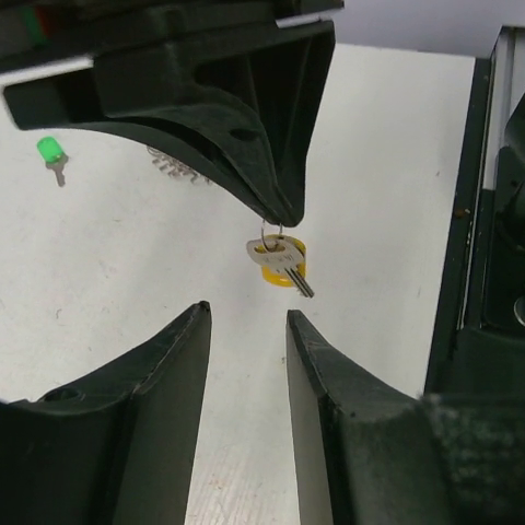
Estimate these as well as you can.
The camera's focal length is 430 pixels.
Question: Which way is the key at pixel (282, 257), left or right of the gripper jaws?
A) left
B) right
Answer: B

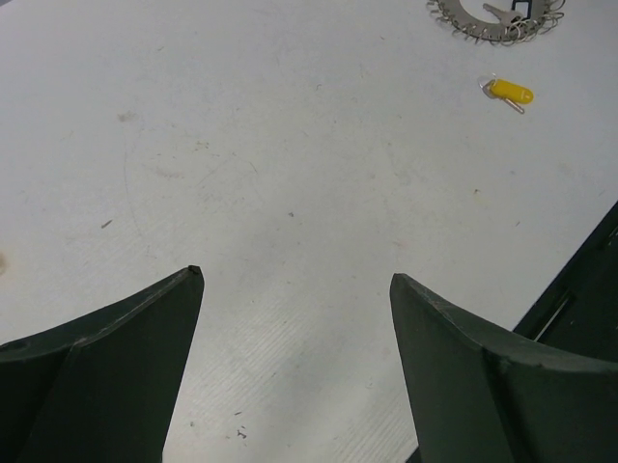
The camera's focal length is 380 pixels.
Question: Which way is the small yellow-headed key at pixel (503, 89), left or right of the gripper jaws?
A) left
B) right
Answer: B

